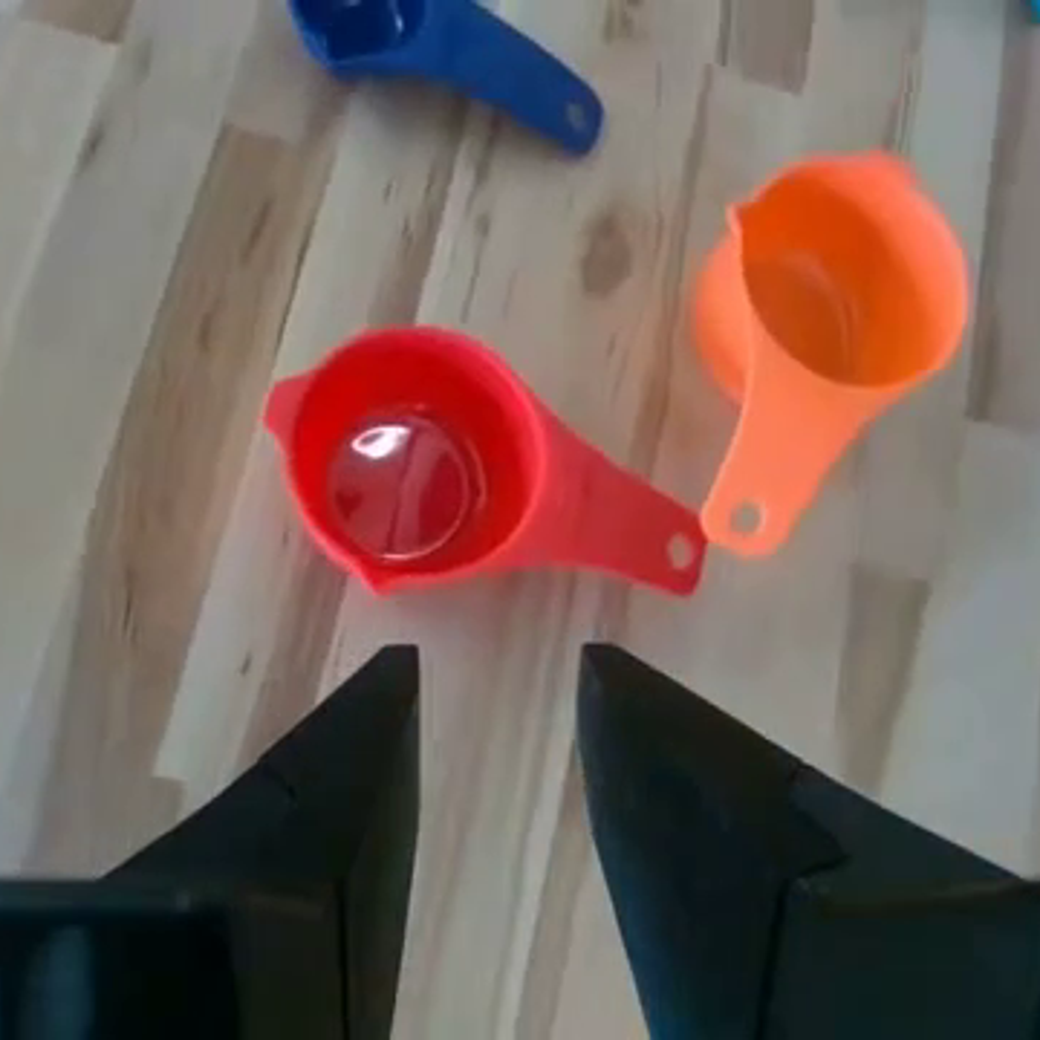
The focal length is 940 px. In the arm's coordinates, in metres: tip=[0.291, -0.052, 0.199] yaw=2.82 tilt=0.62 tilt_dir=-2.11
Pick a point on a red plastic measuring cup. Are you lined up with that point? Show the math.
Red plastic measuring cup: at (426, 483)
Where the gripper would land if lowered straight down: (362, 742)
Gap right in the picture: about 0.016 m
Gap up in the picture: about 0.079 m
Picture right, in the arm's axes = (cos(yaw), sin(yaw)) = (cos(2.82), sin(2.82)) = (-0.949, 0.316)
Picture up, in the arm's axes = (-sin(yaw), cos(yaw)) = (-0.316, -0.949)
Move = gap right * picture right + gap up * picture up = 0.016 * (-0.949, 0.316) + 0.079 * (-0.316, -0.949) = (-0.040, -0.070) m
New position = tip + move = (0.291, -0.052) + (-0.040, -0.070) = (0.251, -0.122) m
Distance to move = sqrt((-0.040)^2 + (-0.070)^2) = 0.081 m
Lined up (within 0.02 m)? 0.081 >= 0.02, so no
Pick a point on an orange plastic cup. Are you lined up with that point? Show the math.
Orange plastic cup: at (830, 284)
Where the gripper would land if lowered straight down: (362, 742)
Gap right in the picture: about 0.175 m
Gap up in the picture: about 0.172 m
Picture right, in the arm's axes = (cos(yaw), sin(yaw)) = (cos(2.82), sin(2.82)) = (-0.949, 0.316)
Picture up, in the arm's axes = (-sin(yaw), cos(yaw)) = (-0.316, -0.949)
Move = gap right * picture right + gap up * picture up = 0.175 * (-0.949, 0.316) + 0.172 * (-0.316, -0.949) = (-0.220, -0.108) m
New position = tip + move = (0.291, -0.052) + (-0.220, -0.108) = (0.071, -0.160) m
Distance to move = sqrt((-0.220)^2 + (-0.108)^2) = 0.245 m
Lined up (within 0.02 m)? 0.245 >= 0.02, so no
